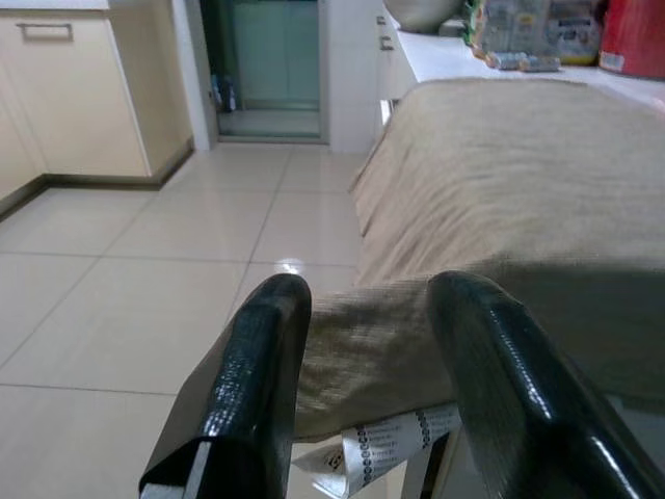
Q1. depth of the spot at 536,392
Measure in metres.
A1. 0.059 metres

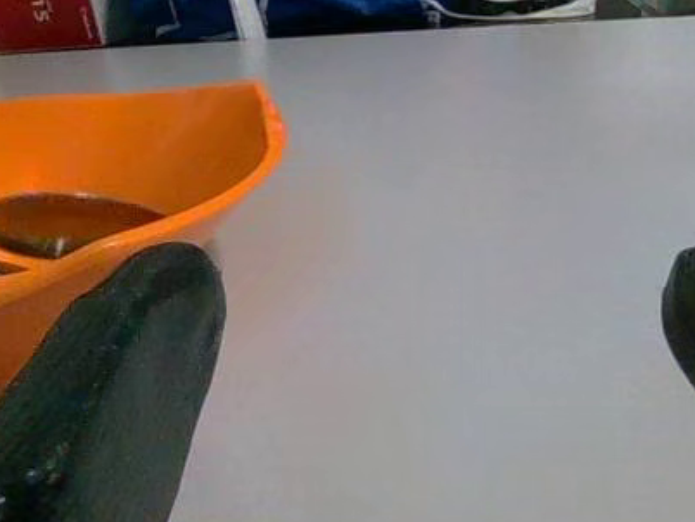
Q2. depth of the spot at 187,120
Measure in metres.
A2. 0.279 metres

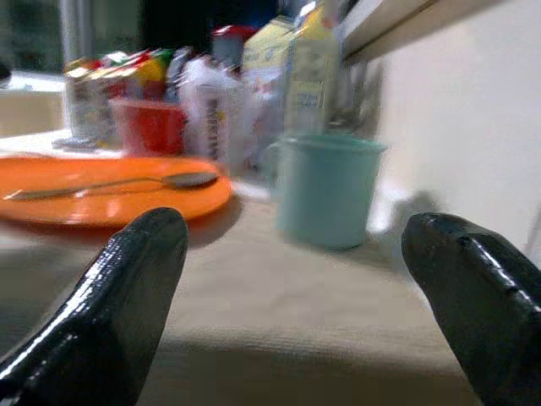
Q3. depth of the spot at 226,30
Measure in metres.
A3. 0.596 metres

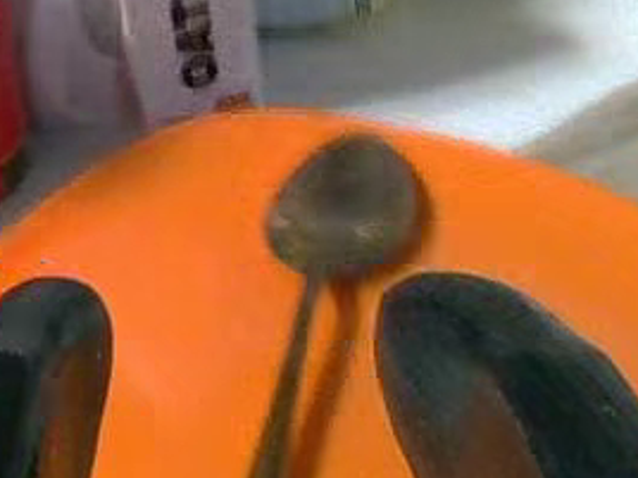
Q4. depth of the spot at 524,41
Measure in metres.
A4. 0.381 metres

